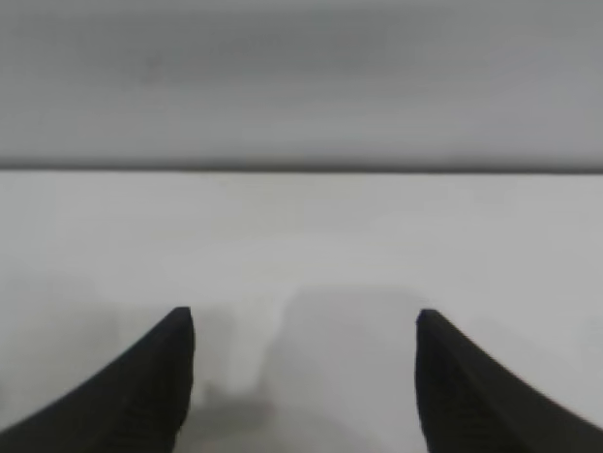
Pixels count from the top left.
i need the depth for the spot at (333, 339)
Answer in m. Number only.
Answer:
0.284
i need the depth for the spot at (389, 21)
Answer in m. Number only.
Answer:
0.270
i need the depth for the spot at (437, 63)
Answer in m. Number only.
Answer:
0.291
